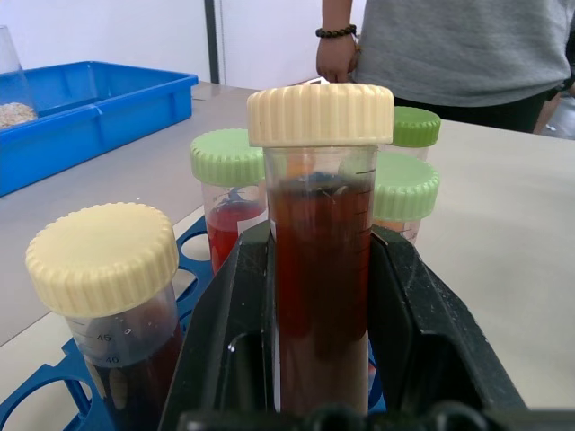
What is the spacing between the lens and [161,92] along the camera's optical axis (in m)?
0.467

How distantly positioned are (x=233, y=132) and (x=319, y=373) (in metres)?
0.110

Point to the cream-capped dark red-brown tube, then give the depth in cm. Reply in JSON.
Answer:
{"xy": [321, 270], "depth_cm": 7.7}

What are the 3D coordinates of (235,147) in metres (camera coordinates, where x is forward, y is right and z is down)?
(0.145, -0.021, -0.028)

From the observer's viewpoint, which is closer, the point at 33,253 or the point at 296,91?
the point at 296,91

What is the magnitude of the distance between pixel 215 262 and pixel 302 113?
0.391ft

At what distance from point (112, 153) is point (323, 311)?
429mm

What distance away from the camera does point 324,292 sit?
78 millimetres

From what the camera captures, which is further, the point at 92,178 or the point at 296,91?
the point at 92,178

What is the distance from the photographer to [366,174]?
74 mm

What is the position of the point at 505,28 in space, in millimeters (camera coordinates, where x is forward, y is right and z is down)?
(626, 389, -338)

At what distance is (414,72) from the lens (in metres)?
0.709

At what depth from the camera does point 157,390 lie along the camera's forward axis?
111mm

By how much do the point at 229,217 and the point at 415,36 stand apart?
69.3 cm

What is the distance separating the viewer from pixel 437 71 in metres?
0.690

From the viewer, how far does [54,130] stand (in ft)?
1.131

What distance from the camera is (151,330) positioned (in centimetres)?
10.0
